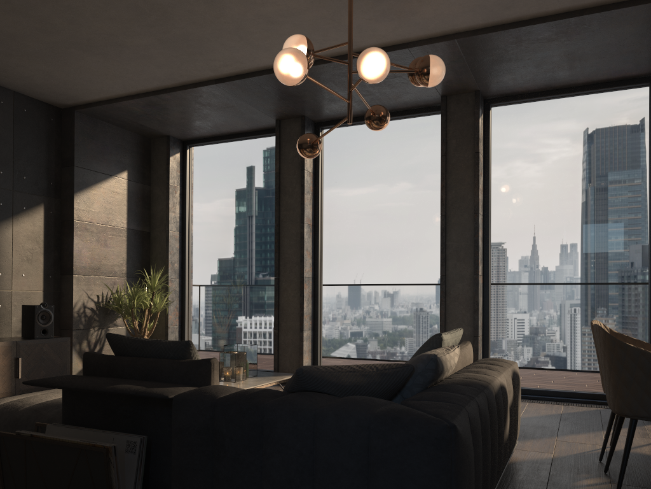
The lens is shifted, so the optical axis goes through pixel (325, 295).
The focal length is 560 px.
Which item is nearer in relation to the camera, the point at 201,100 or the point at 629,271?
the point at 629,271

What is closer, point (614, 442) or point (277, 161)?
point (614, 442)

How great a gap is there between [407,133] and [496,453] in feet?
14.4

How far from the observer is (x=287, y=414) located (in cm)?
199

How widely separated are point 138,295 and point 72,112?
2.13m

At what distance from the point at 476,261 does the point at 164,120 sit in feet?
12.7

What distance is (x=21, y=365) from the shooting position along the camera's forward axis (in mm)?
5227

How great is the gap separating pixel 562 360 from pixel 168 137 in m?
5.28

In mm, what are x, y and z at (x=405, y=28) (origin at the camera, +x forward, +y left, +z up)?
(4360, -625, 2071)

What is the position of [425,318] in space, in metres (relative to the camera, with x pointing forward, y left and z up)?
(5.99, -1.07, -0.24)

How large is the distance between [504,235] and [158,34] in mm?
3660

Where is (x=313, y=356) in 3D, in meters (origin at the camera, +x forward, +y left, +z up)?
(6.49, 0.14, -0.70)

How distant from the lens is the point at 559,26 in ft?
13.8

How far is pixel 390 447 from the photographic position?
5.92 feet

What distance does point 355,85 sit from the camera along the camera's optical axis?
340 cm

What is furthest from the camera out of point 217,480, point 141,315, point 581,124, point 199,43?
point 141,315

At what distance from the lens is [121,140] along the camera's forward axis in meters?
6.79

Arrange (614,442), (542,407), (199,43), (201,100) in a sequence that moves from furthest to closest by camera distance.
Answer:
1. (201,100)
2. (542,407)
3. (199,43)
4. (614,442)

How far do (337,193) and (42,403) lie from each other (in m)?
4.13

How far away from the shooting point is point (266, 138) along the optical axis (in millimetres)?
6841

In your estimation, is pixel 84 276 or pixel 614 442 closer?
pixel 614 442

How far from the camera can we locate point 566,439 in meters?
3.87

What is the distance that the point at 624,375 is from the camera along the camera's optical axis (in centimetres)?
273
